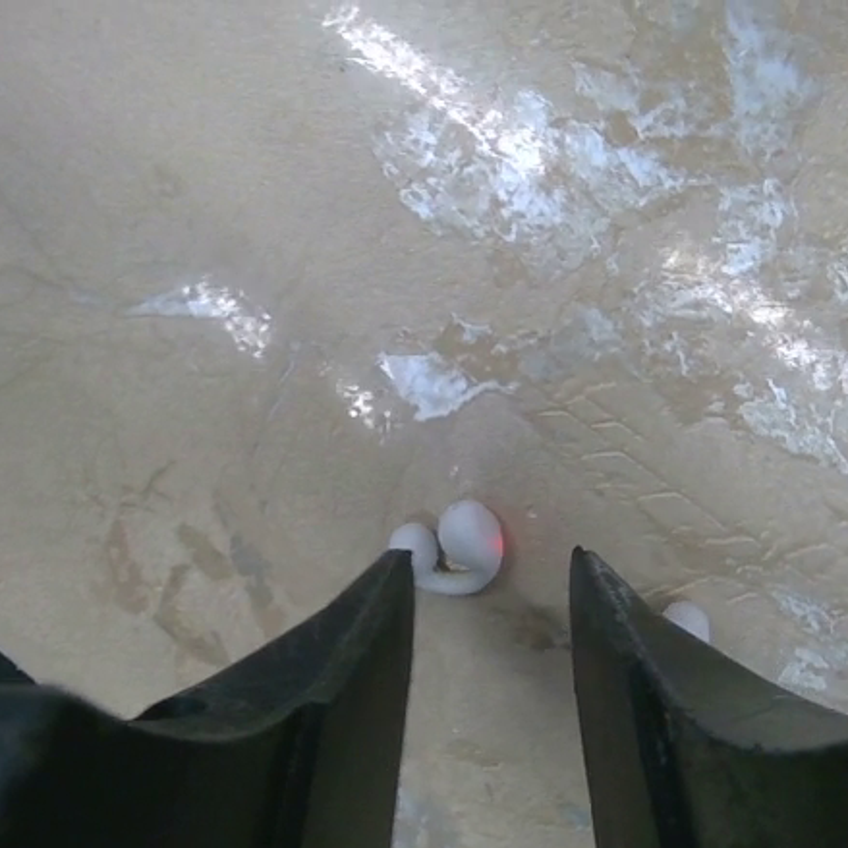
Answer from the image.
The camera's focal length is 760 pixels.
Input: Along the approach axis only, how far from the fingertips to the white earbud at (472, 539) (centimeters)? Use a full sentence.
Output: Only counting the approach direction, the white earbud at (472, 539) is forward of the fingertip plane by 2.5 cm.
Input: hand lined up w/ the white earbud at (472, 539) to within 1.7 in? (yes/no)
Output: yes
